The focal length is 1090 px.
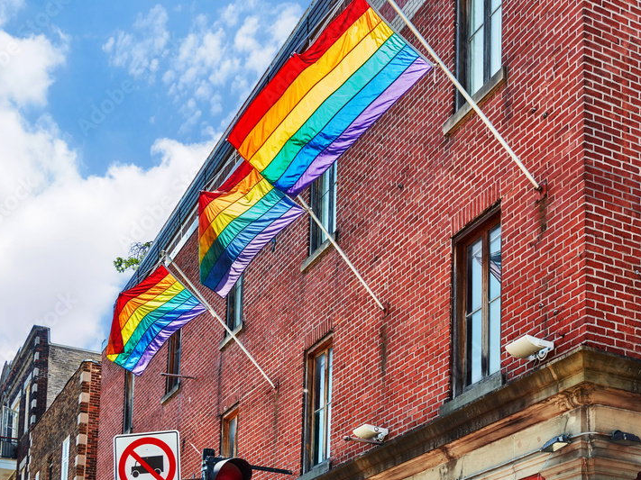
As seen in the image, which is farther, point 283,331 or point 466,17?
point 283,331

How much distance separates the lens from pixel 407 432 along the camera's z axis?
43.8ft

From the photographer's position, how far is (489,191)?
1285 cm

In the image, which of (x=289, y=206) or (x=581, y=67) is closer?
(x=581, y=67)

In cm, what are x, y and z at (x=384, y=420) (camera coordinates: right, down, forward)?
(86, 243, 1465)

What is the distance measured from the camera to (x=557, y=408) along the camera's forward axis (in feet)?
34.8

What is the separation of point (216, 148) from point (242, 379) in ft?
18.8

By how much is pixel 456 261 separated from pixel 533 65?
2.62 metres

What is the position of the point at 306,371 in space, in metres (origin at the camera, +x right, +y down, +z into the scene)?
(-0.23, 2.14, 17.77)

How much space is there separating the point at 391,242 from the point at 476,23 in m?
3.22

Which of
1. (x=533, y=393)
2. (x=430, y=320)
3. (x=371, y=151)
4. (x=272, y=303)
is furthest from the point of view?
(x=272, y=303)

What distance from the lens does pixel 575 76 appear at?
37.6 ft

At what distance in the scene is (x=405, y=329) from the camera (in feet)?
47.5

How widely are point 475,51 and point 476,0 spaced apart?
718 mm

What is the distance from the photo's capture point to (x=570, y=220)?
436 inches

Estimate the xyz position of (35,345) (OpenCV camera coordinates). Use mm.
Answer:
(-12397, 4601, 48087)

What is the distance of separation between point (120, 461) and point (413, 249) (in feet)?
17.4

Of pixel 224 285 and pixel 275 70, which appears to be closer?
pixel 224 285

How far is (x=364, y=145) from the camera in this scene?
16.9 metres

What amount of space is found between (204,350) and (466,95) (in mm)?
12746

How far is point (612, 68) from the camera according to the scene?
1156cm

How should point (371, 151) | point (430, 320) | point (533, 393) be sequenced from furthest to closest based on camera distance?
point (371, 151) → point (430, 320) → point (533, 393)

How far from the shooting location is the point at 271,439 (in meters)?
18.9
